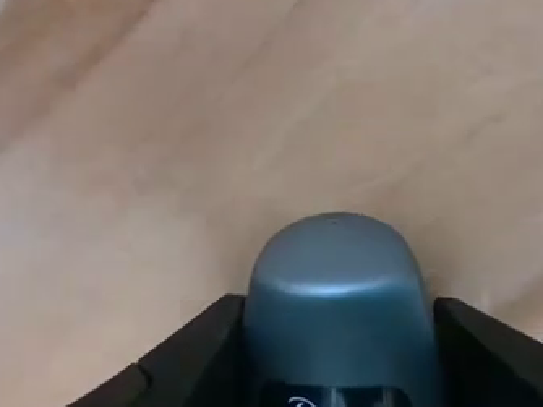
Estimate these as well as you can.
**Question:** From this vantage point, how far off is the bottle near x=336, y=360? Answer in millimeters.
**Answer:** 78 millimeters.

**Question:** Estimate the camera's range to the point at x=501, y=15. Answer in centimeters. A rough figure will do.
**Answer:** 8 centimeters.

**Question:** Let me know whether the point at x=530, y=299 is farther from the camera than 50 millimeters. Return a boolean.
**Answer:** True

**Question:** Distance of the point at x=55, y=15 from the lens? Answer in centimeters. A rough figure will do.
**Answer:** 8 centimeters.

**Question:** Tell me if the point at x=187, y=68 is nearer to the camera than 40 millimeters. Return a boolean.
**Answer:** False

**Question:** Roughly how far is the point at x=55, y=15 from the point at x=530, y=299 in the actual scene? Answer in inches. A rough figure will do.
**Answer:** 4 inches.

